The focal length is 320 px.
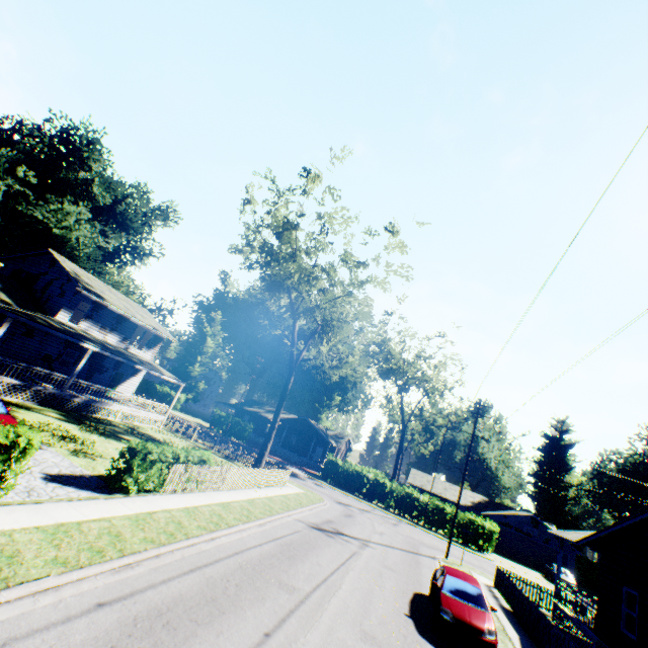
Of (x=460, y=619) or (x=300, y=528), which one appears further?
(x=300, y=528)

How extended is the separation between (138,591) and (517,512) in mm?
50652

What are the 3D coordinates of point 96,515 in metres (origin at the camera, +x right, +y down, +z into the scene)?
(-6.62, 5.59, 9.44)

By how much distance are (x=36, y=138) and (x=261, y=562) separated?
54732 mm

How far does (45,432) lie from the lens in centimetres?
1530

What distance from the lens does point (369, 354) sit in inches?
2286

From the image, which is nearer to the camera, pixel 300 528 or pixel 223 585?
pixel 223 585

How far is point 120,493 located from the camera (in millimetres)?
11680

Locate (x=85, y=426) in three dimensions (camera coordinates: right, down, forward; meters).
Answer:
(-14.24, 6.14, 19.34)

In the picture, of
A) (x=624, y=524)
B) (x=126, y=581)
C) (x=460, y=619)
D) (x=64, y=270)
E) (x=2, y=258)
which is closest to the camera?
(x=126, y=581)

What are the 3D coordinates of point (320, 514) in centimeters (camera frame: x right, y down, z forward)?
(-24, 1267, 2152)

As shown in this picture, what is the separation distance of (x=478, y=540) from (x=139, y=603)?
38906 mm

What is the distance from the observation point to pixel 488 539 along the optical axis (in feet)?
113

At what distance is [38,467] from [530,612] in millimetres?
21531

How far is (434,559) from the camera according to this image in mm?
22172

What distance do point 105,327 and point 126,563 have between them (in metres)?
24.9

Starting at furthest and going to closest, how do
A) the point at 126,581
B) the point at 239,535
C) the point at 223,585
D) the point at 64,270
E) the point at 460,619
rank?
1. the point at 64,270
2. the point at 239,535
3. the point at 460,619
4. the point at 223,585
5. the point at 126,581

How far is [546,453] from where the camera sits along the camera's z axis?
59.2 meters

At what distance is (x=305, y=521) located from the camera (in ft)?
60.0

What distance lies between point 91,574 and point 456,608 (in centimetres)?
1124

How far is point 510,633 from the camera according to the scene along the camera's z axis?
13641 mm

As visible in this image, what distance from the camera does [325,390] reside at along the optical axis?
261 feet

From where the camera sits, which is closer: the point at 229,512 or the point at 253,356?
the point at 229,512
